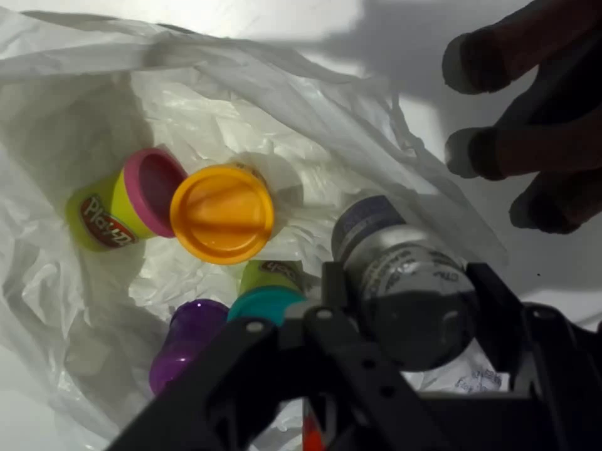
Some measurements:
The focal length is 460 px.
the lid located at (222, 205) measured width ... 50 millimetres
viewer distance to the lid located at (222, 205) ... 227 millimetres
